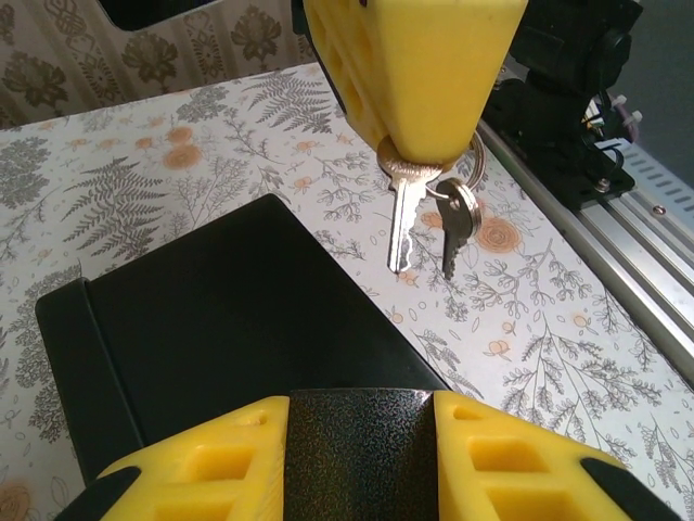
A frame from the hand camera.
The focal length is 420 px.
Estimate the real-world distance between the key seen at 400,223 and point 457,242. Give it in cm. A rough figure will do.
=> ~3 centimetres
